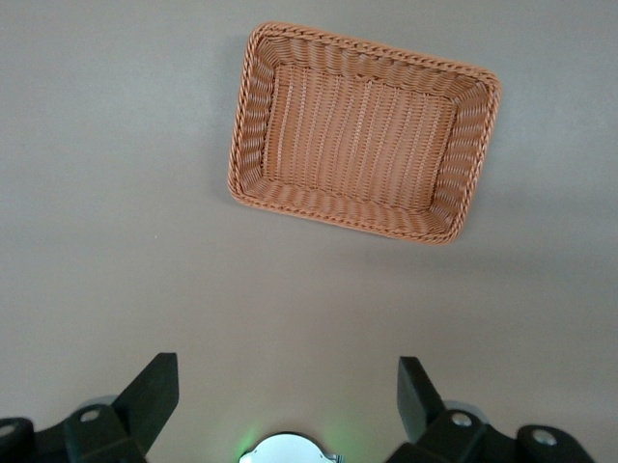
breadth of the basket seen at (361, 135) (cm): 34.1
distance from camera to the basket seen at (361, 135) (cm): 57.0
